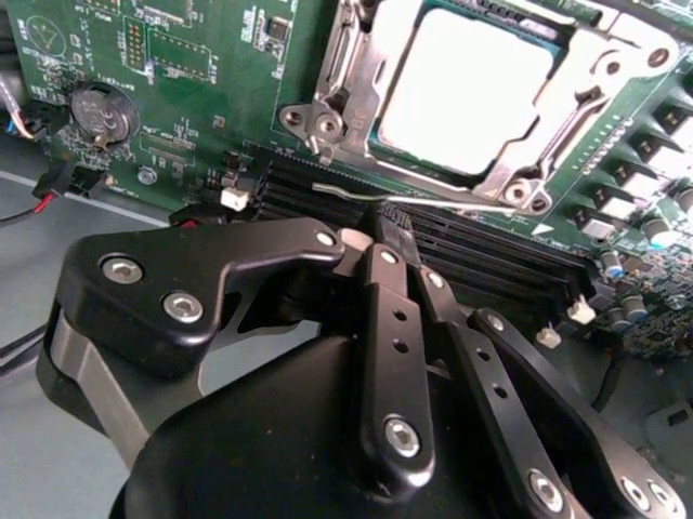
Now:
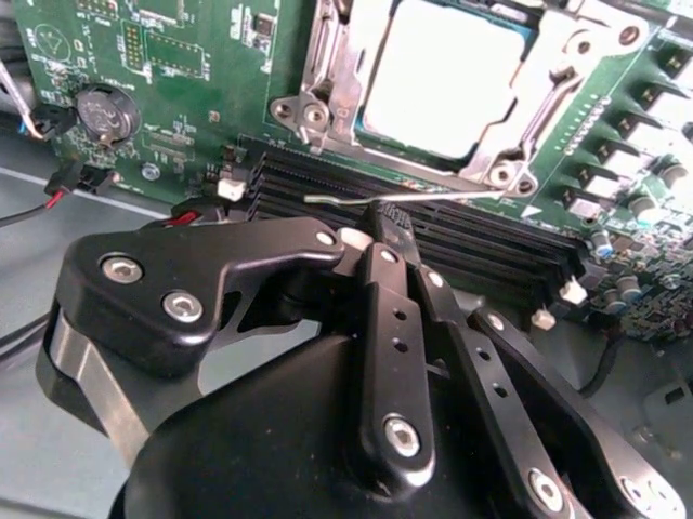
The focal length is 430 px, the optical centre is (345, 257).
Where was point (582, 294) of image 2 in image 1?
[590, 315]
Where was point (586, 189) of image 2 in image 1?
[601, 210]
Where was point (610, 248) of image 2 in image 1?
[620, 268]
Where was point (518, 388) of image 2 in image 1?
on the gripper
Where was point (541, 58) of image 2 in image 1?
[568, 77]
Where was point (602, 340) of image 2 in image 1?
[605, 358]
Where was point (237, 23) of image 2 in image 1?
[249, 25]
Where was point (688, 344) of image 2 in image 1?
[687, 363]
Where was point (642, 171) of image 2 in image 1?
[658, 193]
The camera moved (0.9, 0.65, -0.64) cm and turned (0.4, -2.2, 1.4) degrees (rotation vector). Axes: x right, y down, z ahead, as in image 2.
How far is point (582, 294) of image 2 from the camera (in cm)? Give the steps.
Match in image 1: (590, 315)
Lens distortion: small
With the camera's turn undone = (590, 315) rotated by (-0.4, 2.2, -1.4) degrees = (614, 313)
Shift in x = 614 - 582 = 32 px
Pixels from centre = 614 - 345 = 269 px
Depth = (focal length * move right - pixels from centre * move ahead) / shift = (430 * 0.9 - 269 * (-0.64)) / 32 = (387 - (-172.16)) / 32 = 559.16 / 32 = 17.5 cm
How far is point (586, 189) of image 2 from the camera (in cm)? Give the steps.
Match in image 1: (601, 210)
Lens distortion: small
With the camera's turn undone = (601, 210) rotated by (-0.4, 2.2, -1.4) degrees = (622, 205)
Shift in x = 622 - 586 = 36 px
Pixels from centre = 622 - 345 = 277 px
Depth = (focal length * move right - pixels from centre * move ahead) / shift = (430 * 0.9 - 277 * (-0.64)) / 36 = (387 - (-177.28)) / 36 = 564.28 / 36 = 15.7 cm
